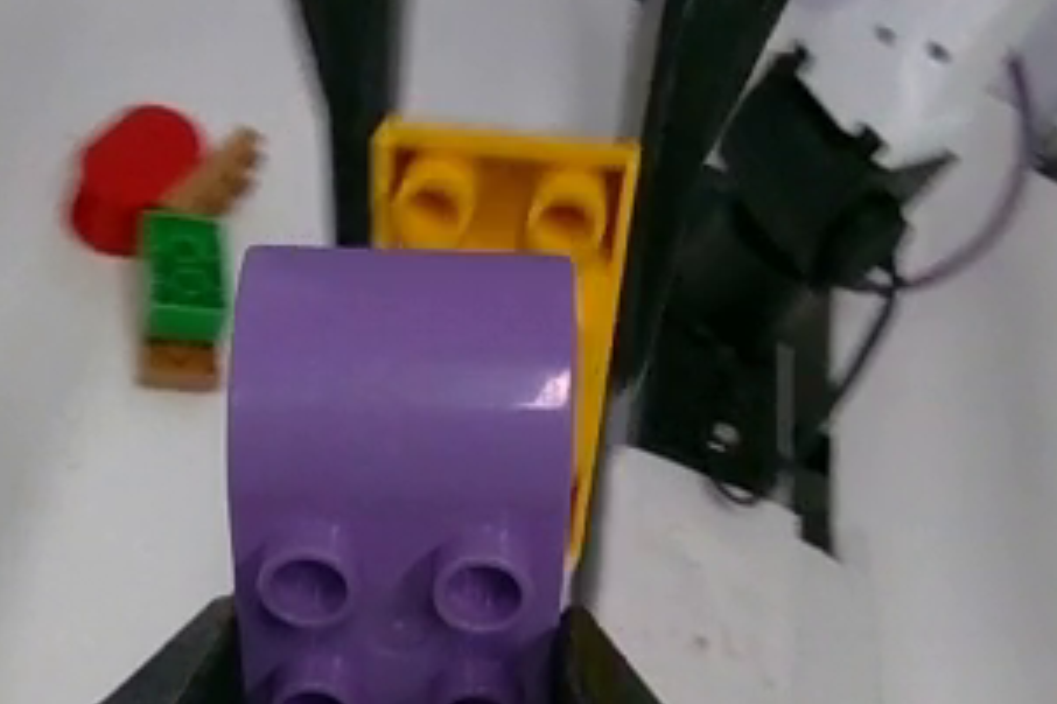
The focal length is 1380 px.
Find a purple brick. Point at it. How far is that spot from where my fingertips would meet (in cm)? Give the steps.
Where the fingertips would meet: at (398, 630), depth ≈ 14.9 cm
Purple brick: at (400, 404), depth ≈ 12.4 cm
Forward = object depth - fingertip depth = 12.4 - 14.9 = -2.5 cm
Right of the fingertips ≈ 0.1 cm
Down from the fingertips ≈ -2.3 cm
Total distance = sqrt(forward^2 + right^2 + down^2) = sqrt((-2.5)^2 + 0.1^2 + (-2.3)^2) = 3.4 cm
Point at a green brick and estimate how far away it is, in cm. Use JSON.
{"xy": [183, 246], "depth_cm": 53.3}
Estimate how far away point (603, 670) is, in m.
0.123
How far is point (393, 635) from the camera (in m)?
0.133
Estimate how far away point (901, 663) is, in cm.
61.3
